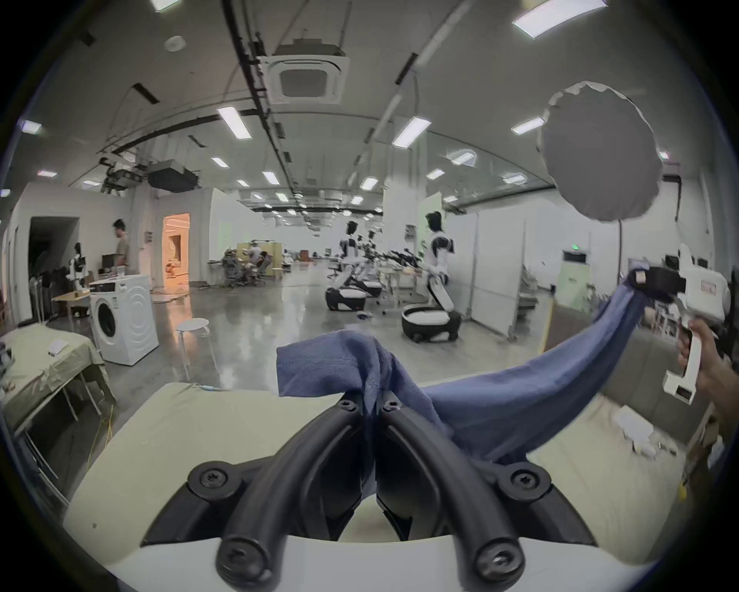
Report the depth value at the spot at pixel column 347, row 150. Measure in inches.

approximately 271.1 in

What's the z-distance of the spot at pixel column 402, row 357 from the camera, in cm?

approximately 215.4 cm

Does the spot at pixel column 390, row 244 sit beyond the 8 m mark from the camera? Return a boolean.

false

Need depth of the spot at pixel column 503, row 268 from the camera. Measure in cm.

approximately 262.8 cm

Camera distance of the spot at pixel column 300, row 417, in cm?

approximately 63.1 cm

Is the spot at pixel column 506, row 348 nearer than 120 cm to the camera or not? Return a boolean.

false

